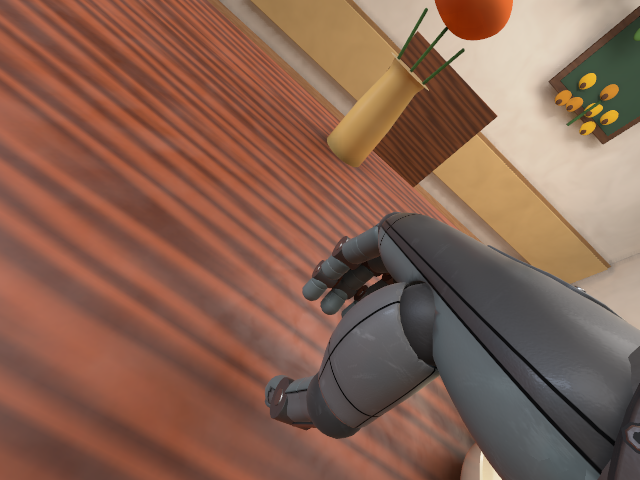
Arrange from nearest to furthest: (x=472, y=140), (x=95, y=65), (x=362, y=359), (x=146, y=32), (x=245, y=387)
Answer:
(x=362, y=359) < (x=245, y=387) < (x=95, y=65) < (x=146, y=32) < (x=472, y=140)

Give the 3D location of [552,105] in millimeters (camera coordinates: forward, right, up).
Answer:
(2719, 2407, 1393)

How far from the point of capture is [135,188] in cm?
25.6

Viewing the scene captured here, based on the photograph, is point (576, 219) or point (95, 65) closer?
point (95, 65)

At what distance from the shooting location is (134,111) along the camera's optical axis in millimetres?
310

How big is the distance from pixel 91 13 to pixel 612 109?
12.823ft

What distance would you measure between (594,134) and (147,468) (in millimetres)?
4021

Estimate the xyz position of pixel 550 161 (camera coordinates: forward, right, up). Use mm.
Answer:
(3004, 2637, 898)

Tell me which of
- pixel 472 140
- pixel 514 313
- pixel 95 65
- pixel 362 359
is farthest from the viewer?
pixel 472 140

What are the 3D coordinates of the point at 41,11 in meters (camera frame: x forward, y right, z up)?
(0.312, -0.331, 0.271)

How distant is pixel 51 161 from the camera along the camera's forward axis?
22.4cm

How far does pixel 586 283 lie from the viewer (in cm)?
355.7

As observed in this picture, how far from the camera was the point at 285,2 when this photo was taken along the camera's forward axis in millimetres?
2746

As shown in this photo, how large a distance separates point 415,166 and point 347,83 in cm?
217.4

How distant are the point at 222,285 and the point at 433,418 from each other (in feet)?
0.96

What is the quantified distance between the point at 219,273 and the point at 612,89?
3.82m

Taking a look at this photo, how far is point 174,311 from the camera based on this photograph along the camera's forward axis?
0.706ft

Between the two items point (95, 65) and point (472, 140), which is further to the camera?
point (472, 140)

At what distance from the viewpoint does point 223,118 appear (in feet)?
1.34

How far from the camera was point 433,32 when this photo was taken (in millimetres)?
2650

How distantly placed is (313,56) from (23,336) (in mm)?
3512

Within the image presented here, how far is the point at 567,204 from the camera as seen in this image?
3.21 metres

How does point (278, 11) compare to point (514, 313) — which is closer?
point (514, 313)
